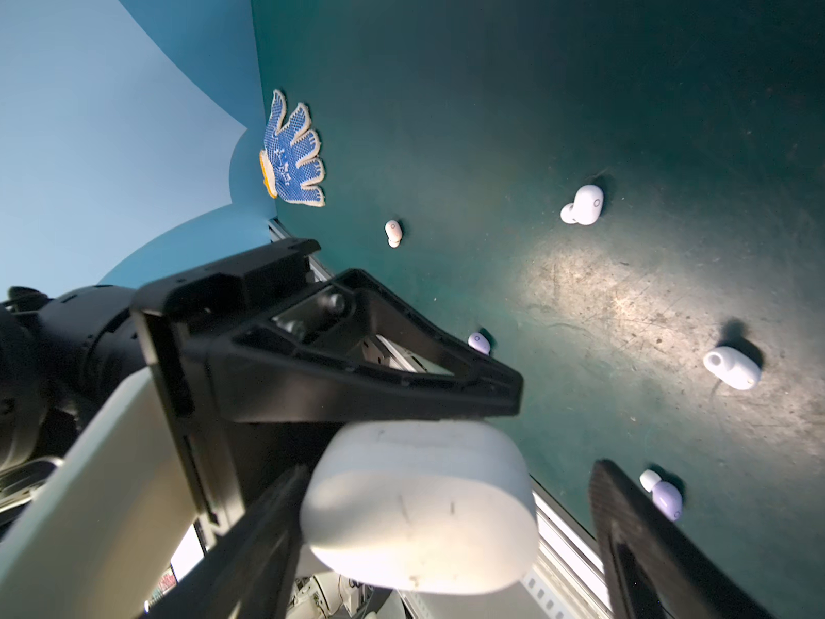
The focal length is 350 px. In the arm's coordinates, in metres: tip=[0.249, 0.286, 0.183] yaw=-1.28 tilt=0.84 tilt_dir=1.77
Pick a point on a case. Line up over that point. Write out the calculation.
Case: at (422, 504)
Where the gripper would land: (433, 481)
Error right in the image: about 0.007 m (measured in the arm's xy plane; from this camera angle, the point appears left of the landing spot)
Error up in the image: about 0.007 m (measured in the arm's xy plane; from this camera angle, the point appears below the landing spot)
Image right, in the arm's axes = (cos(yaw), sin(yaw)) = (cos(-1.28), sin(-1.28)) = (0.287, -0.958)
Image up, in the arm's axes = (-sin(yaw), cos(yaw)) = (0.958, 0.287)
Move = error right * image right + error up * image up = 0.007 * (0.287, -0.958) + 0.007 * (0.958, 0.287) = (0.009, -0.005) m
Target = tip + move = (0.249, 0.286) + (0.009, -0.005) = (0.258, 0.281) m
Distance to move = sqrt(0.009^2 + (-0.005)^2) = 0.010 m
Lined up before moving (within 0.02 m)? 0.010 < 0.02, so yes
